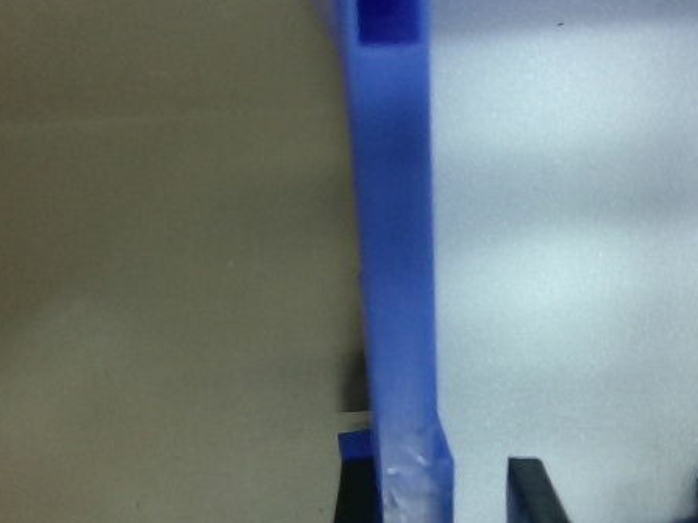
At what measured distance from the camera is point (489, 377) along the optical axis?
0.888 ft

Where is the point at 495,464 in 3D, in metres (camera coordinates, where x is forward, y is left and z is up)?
(0.289, -0.059, -0.082)

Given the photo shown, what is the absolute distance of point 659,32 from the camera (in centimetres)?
21.4

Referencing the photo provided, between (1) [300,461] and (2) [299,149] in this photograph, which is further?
(1) [300,461]

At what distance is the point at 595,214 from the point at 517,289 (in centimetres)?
3.8

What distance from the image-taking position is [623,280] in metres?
0.26

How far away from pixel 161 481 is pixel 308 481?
6.2 centimetres

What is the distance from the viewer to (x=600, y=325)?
0.26m

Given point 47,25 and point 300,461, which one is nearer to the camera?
point 47,25

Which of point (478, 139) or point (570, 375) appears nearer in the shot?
point (478, 139)

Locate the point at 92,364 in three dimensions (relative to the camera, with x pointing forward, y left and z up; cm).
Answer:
(28.7, 9.9, -4.0)

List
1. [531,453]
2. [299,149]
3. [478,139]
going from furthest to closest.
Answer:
[531,453] > [299,149] > [478,139]

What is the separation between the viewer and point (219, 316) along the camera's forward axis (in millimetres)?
281

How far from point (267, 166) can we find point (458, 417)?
0.12 m

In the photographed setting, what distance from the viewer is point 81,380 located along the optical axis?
0.952 feet

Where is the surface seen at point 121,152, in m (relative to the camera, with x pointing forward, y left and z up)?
(0.250, 0.077, 0.037)

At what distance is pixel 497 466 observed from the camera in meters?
0.29

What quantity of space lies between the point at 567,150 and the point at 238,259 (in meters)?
0.12

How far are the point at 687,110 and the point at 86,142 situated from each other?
7.83 inches

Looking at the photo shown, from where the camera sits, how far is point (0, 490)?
0.31 metres

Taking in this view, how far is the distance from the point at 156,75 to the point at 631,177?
161 millimetres

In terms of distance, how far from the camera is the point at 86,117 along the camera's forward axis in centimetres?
24.4

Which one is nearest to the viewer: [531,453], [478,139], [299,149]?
[478,139]
